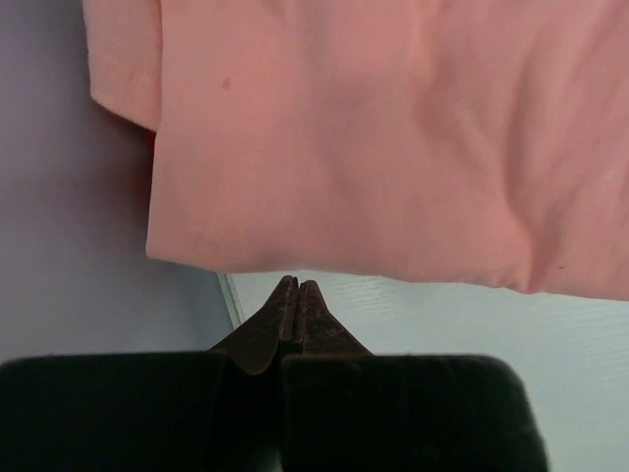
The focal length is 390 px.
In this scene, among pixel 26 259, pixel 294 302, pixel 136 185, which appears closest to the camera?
pixel 294 302

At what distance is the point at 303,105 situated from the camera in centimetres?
17.3

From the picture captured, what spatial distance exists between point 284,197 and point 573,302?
0.583 feet

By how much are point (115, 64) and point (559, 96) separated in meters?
0.192

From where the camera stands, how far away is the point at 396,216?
0.173 meters

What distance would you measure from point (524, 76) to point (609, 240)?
77 millimetres

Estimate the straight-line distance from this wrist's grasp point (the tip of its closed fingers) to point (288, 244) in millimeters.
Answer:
37

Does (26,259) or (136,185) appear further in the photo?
(136,185)

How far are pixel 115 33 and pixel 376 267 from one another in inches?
6.17

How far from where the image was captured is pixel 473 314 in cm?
23.0

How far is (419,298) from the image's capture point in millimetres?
232

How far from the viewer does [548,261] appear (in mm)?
166

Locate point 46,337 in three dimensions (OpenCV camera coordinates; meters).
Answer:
(-0.105, 0.037, 0.148)

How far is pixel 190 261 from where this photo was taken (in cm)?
18.7

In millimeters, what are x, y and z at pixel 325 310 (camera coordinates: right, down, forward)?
(2, 19, 108)

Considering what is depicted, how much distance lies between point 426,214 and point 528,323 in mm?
113

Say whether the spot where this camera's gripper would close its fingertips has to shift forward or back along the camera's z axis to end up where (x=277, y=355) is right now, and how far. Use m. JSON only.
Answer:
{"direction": "back", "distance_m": 0.073}

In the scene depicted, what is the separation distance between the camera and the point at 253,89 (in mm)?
174

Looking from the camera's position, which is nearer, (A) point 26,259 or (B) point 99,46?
(A) point 26,259

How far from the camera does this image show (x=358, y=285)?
23.6cm

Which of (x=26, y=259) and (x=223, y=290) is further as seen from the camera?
(x=223, y=290)

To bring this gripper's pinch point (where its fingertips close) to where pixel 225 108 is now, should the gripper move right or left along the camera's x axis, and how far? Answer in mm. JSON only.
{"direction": "left", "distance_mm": 36}

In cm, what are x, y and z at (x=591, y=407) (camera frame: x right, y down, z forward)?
(17.0, 10.3, 23.6)

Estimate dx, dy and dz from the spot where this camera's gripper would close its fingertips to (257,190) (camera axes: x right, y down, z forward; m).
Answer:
(-0.023, -0.040, 0.032)

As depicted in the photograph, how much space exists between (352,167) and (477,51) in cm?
6.9

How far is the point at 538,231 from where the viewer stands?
16.5 cm

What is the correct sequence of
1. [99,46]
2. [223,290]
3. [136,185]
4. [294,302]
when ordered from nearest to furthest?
1. [294,302]
2. [99,46]
3. [136,185]
4. [223,290]
